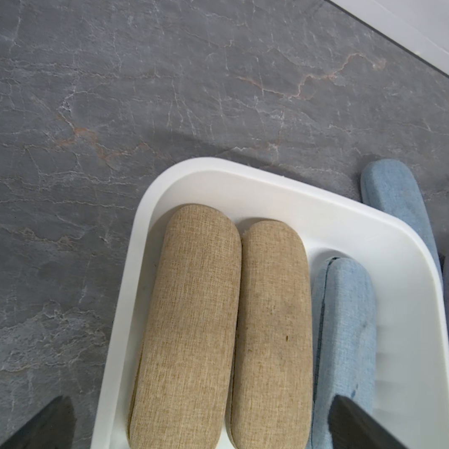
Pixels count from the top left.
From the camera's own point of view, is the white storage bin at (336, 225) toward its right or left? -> Right.
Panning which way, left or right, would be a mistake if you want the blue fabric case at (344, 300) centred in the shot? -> Left.
